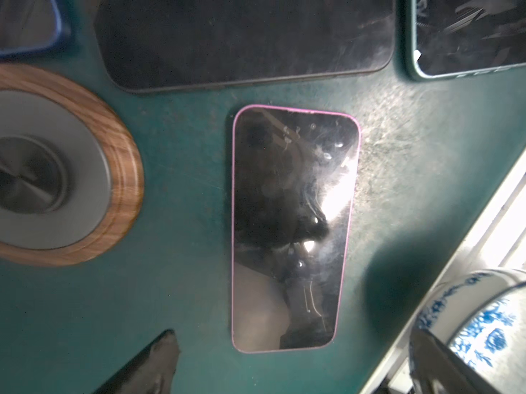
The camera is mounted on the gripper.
TCP correction for the wood-ringed stand at column 39, row 168 - Left 12 centimeters and up 5 centimeters.
horizontal and vertical gripper correction for the pink-rimmed phone at column 289, row 232 - Left 0 centimeters and up 1 centimeter.
approach-axis distance from the gripper tips to the pink-rimmed phone at column 289, row 232 - 7 centimeters.
